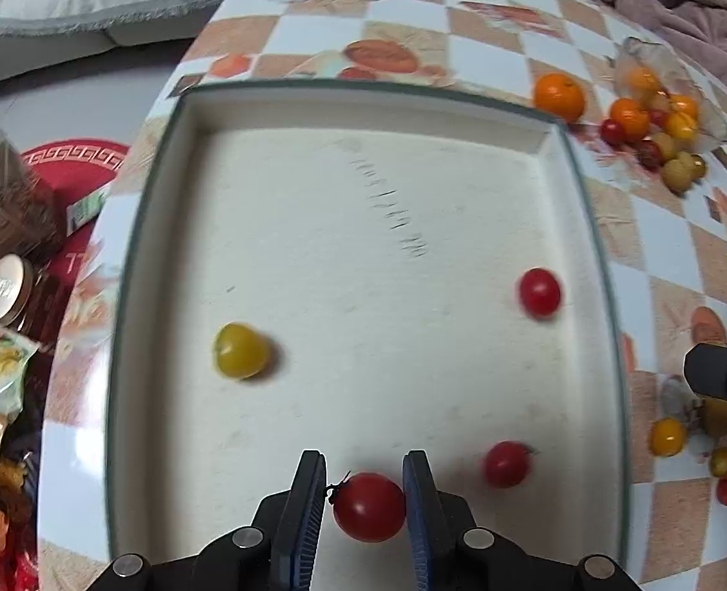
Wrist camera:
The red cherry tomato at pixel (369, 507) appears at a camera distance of 101 mm.
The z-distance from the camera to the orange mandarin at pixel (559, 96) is 219 mm.
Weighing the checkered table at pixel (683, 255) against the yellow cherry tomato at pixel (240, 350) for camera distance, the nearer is the yellow cherry tomato.
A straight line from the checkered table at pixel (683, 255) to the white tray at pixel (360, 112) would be 238 mm long.
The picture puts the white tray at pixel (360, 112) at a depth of 203 mm.
